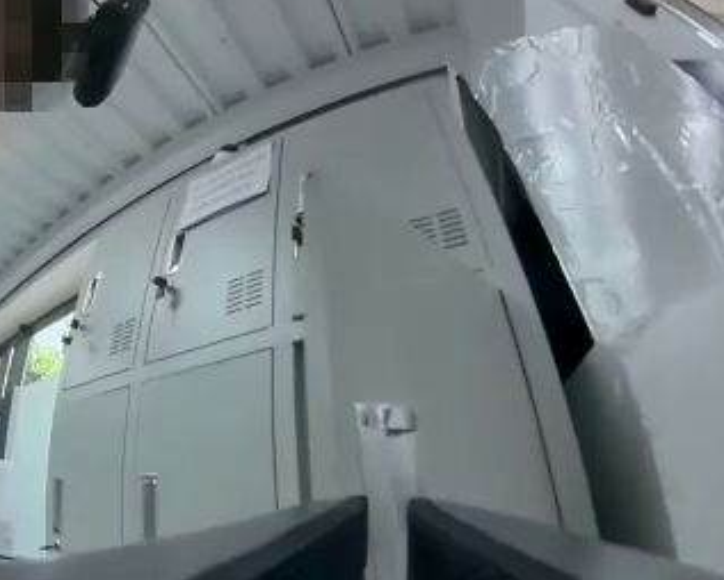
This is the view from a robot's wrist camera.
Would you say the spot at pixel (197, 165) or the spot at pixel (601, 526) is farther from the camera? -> spot at pixel (197, 165)
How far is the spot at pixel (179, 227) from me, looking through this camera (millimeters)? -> 654
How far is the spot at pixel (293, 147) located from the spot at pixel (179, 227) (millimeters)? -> 274
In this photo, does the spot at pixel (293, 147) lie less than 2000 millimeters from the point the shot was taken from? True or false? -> True.
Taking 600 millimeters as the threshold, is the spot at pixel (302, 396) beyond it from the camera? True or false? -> False.
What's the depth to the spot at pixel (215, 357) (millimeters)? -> 466
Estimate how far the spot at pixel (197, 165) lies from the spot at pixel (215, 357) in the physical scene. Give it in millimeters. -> 1571
